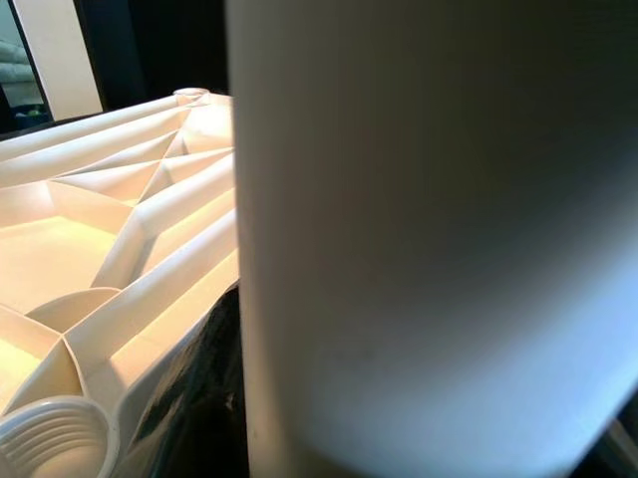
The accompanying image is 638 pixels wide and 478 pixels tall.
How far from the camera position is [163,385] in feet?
0.221

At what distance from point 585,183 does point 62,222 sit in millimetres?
287

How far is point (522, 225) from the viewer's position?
0.050 metres

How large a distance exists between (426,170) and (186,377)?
0.048 m

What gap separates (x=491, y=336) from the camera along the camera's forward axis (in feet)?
0.182

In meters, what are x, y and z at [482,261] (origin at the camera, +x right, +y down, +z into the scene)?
(0.021, 0.003, 0.052)

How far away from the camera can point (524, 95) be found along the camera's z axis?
45 mm

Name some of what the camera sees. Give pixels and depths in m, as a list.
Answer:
- leg (419, 249): 0.052 m

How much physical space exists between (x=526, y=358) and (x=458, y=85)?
0.039 metres

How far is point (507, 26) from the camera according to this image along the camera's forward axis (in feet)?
0.140

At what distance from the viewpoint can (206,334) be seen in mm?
69

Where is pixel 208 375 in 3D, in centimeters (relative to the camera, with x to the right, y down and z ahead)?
(-1.8, 2.2, 6.3)

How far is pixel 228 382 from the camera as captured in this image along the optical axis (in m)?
0.063

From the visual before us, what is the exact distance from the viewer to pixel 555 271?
0.053m

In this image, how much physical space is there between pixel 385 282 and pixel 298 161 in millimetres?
20
